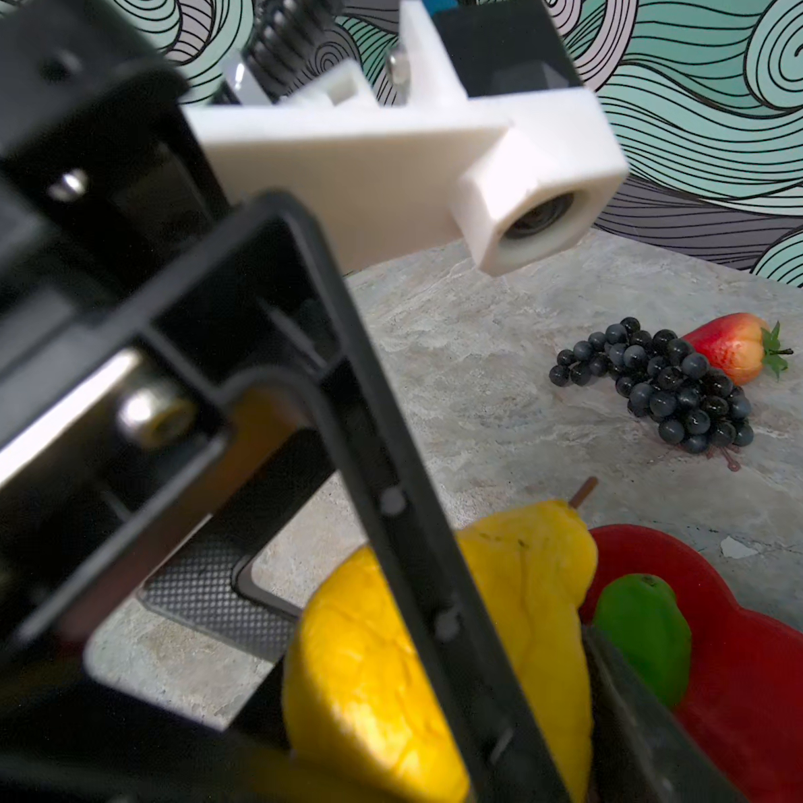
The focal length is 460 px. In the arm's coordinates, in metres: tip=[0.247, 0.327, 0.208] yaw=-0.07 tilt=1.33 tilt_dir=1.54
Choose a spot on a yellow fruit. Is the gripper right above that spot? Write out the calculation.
Yellow fruit: at (363, 714)
Spot straight below the gripper: (442, 651)
Gap right in the picture ~ -0.007 m
Gap up in the picture ~ -0.018 m
Picture right, in the arm's axes = (cos(yaw), sin(yaw)) = (cos(-0.07), sin(-0.07)) = (0.998, -0.070)
Picture up, in the arm's axes = (-sin(yaw), cos(yaw)) = (0.070, 0.998)
Move = gap right * picture right + gap up * picture up = -0.007 * (0.998, -0.070) + (-0.018) * (0.070, 0.998) = (-0.008, -0.017) m
Target = tip + move = (0.247, 0.327) + (-0.008, -0.017) = (0.239, 0.310) m
Distance to move = sqrt((-0.008)**2 + (-0.017)**2) = 0.019 m
Lined up (within 0.02 m)? 0.019 < 0.02, so yes
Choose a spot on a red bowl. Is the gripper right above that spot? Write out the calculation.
Red bowl: at (777, 711)
Spot straight below the gripper: (442, 651)
Gap right in the picture ~ 0.134 m
Gap up in the picture ~ 0.030 m (measured in the arm's xy plane; from this camera angle, the point appears below the landing spot)
Picture right, in the arm's axes = (cos(yaw), sin(yaw)) = (cos(-0.07), sin(-0.07)) = (0.998, -0.070)
Picture up, in the arm's axes = (-sin(yaw), cos(yaw)) = (0.070, 0.998)
Move = gap right * picture right + gap up * picture up = 0.134 * (0.998, -0.070) + 0.030 * (0.070, 0.998) = (0.136, 0.021) m
Target = tip + move = (0.247, 0.327) + (0.136, 0.021) = (0.383, 0.348) m
Distance to move = sqrt(0.136**2 + 0.021**2) = 0.138 m
Lined up (within 0.02 m)? 0.138 >= 0.02, so no
